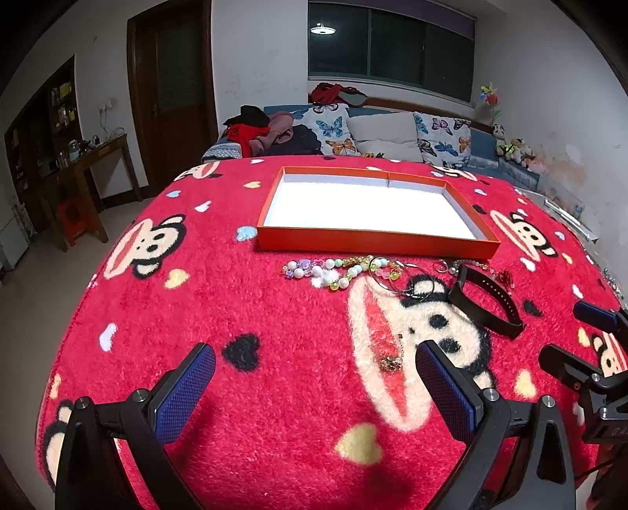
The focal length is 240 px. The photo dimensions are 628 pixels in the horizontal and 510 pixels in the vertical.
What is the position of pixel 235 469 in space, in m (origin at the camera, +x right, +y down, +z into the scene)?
(-0.050, 0.126, 0.110)

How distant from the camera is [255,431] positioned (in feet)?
0.433

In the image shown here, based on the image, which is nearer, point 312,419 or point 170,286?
point 312,419

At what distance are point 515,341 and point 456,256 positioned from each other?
130 mm

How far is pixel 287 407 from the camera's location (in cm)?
14.6

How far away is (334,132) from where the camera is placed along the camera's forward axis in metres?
1.571

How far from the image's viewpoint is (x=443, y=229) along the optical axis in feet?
1.007

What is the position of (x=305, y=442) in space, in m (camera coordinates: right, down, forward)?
(-0.006, 0.109, 0.128)

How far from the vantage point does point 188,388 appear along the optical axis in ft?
0.263

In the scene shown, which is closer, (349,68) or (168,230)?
(168,230)

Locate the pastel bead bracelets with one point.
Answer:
(329,270)

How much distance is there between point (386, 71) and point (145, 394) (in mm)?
3071

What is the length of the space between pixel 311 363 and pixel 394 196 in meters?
0.310

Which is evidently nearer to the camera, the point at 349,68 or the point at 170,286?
the point at 170,286

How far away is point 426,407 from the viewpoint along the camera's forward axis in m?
0.141

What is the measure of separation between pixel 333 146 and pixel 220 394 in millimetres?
1729

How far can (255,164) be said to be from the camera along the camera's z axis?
496mm

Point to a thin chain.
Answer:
[392, 361]

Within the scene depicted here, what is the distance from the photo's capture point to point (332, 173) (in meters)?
0.387
